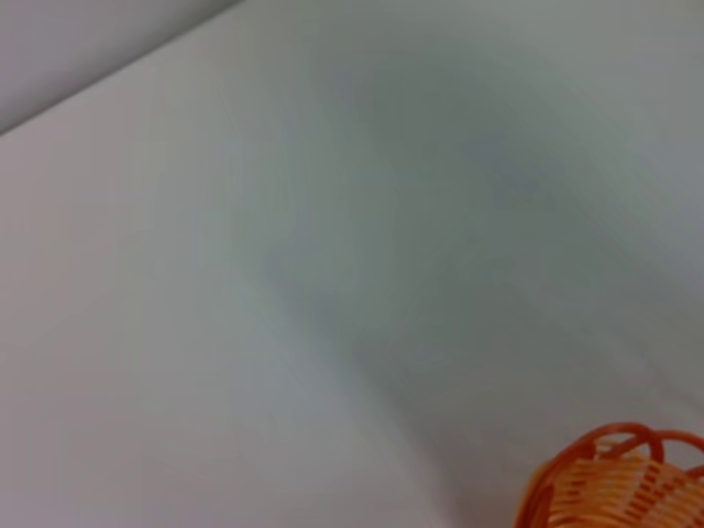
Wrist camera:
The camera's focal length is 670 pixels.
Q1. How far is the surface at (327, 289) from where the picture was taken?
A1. Around 27.6 centimeters

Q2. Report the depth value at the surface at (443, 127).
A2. Around 30.9 centimeters

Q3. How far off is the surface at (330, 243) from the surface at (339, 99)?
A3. Around 7.2 centimeters

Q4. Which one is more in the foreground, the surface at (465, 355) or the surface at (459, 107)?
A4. The surface at (465, 355)

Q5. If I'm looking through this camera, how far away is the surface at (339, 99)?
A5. Around 30.9 centimeters

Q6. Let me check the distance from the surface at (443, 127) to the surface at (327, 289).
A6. Around 9.7 centimeters

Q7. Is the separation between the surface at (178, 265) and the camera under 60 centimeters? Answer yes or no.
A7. Yes

